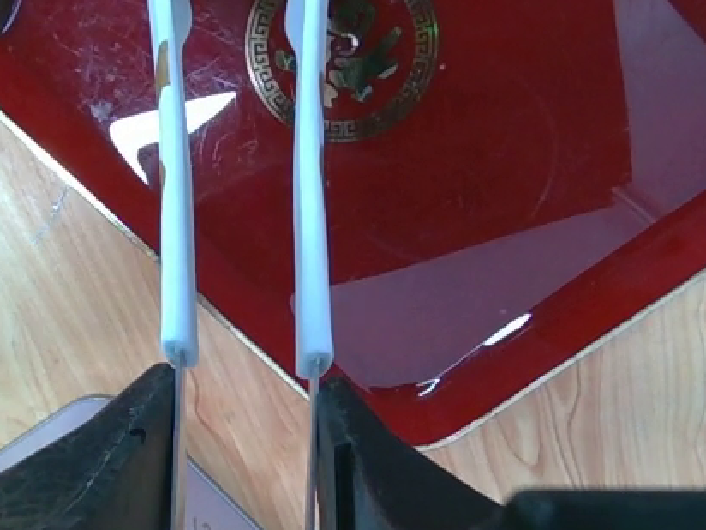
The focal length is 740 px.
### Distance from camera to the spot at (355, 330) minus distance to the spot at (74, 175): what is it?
approximately 4.5 cm

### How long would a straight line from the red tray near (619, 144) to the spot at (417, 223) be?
approximately 6.4 cm

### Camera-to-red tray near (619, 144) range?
approximately 23.2 cm

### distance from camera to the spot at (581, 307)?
approximately 24.9 cm

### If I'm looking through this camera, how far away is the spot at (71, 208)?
approximately 23.7 cm

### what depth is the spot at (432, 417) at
approximately 26.1 cm

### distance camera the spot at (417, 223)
approximately 24.0 cm

